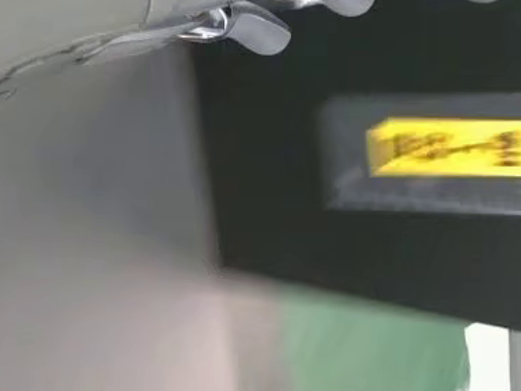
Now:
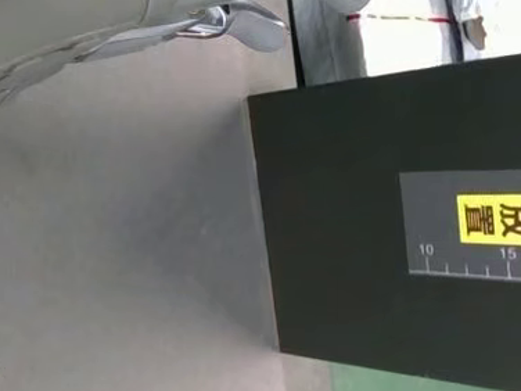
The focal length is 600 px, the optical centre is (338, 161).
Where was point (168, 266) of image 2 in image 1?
[94, 197]
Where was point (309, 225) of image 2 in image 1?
[242, 156]
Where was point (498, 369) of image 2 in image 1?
[418, 295]
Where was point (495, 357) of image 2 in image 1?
[416, 283]
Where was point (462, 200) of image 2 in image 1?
[388, 127]
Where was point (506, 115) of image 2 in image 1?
[425, 42]
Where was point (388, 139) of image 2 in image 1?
[314, 68]
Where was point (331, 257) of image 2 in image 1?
[264, 187]
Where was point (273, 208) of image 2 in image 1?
[208, 140]
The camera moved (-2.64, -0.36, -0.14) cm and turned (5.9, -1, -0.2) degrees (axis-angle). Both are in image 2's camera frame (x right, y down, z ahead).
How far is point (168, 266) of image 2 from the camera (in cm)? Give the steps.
Same point in image 1: (94, 197)
Lens distortion: small
Without the rotation = (94, 197) rotated by (-5.9, 1, 0.2) degrees = (103, 258)
Shift in x = 103 − 168 = -65 px
Pixels from centre = 103 − 338 = -235 px
Depth = (focal length × move right − pixels from centre × move ahead) / shift = (600 × (-2.64) − (-235) × (-0.14)) / (-65) = (-1584 − 32.9) / (-65) = -1616.9 / (-65) = 24.9 cm
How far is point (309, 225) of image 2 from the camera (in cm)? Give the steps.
Same point in image 1: (242, 156)
Lens distortion: small
Without the rotation = (242, 156) rotated by (-5.9, 1, 0.2) degrees = (252, 218)
Shift in x = 252 − 309 = -57 px
Pixels from centre = 252 − 338 = -86 px
Depth = (focal length × move right − pixels from centre × move ahead) / shift = (600 × (-2.64) − (-86) × (-0.14)) / (-57) = (-1584 − 12.04) / (-57) = -1596.04 / (-57) = 28.0 cm
